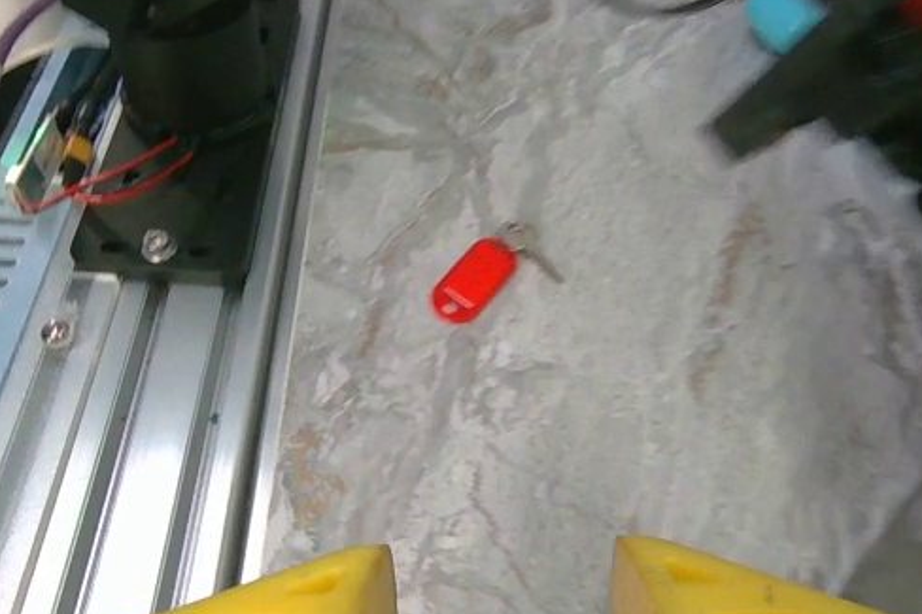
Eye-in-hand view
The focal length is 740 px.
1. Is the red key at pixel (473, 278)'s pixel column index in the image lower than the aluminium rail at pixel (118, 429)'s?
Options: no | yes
no
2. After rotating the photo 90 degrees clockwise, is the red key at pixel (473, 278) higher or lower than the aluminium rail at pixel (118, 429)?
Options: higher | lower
lower
